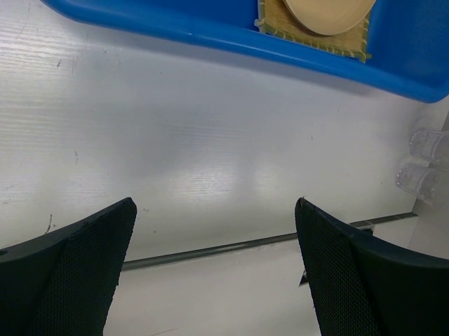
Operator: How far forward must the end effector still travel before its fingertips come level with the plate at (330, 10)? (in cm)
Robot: Only counting the approach direction, the plate at (330, 10) is forward of the fingertip plane by 34.3 centimetres.
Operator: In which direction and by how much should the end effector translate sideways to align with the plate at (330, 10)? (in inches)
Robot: Seen from the wrist camera, the plate at (330, 10) is offset from the fingertips by 6.0 inches to the right.
